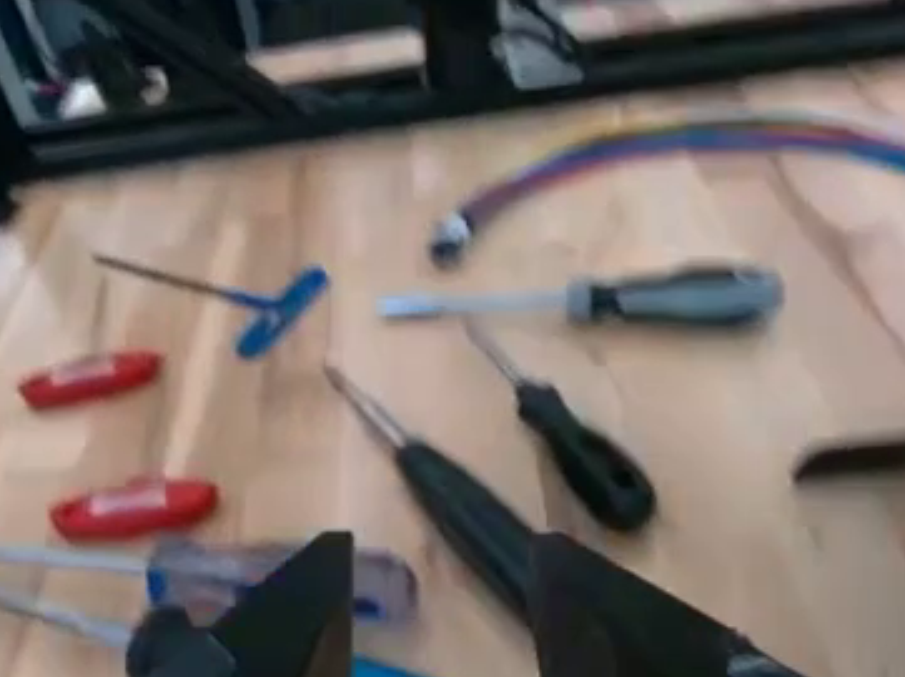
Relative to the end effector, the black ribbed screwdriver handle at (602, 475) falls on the right.
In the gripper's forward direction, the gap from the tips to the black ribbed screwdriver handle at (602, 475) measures 20 centimetres.
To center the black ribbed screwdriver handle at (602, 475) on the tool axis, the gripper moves 8 centimetres to the right and 8 centimetres down.
